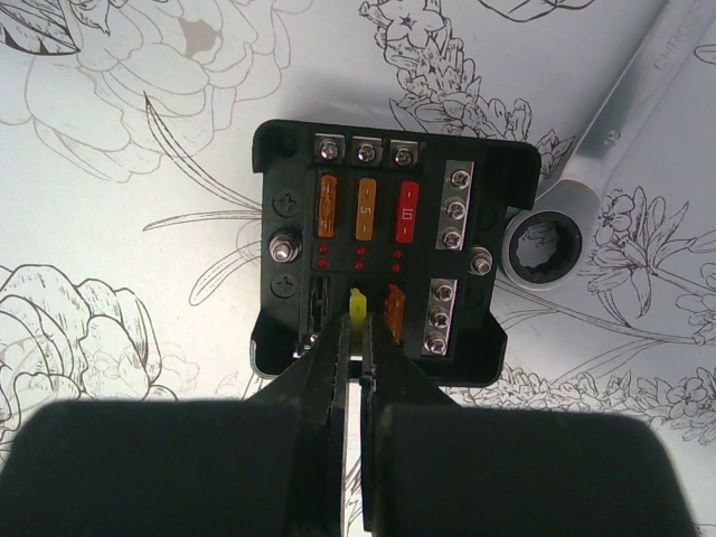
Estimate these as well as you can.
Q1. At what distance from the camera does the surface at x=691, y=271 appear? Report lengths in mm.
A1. 186 millimetres

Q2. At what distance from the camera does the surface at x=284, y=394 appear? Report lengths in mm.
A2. 79 millimetres

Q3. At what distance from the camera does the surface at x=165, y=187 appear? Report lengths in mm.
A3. 163 millimetres

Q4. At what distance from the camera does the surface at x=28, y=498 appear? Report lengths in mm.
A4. 30 millimetres

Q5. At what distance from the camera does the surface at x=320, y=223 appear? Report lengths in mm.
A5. 144 millimetres

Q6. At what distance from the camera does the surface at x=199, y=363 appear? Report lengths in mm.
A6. 184 millimetres

